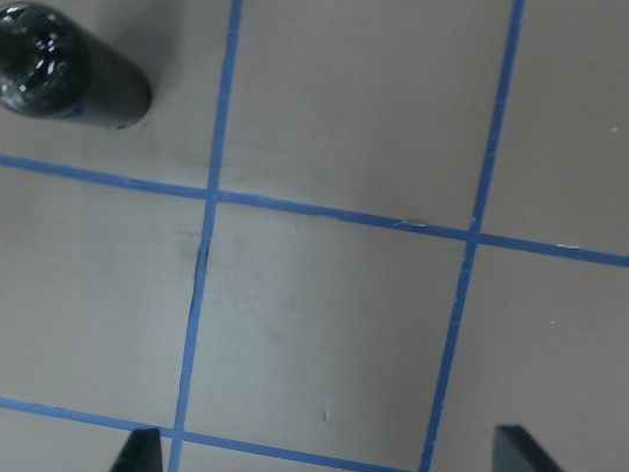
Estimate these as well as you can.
[request] Tell the distance of the fingers tips to the wine bottle @ (39,63). [cm] Return JSON.
[reply] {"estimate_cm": 27.5}
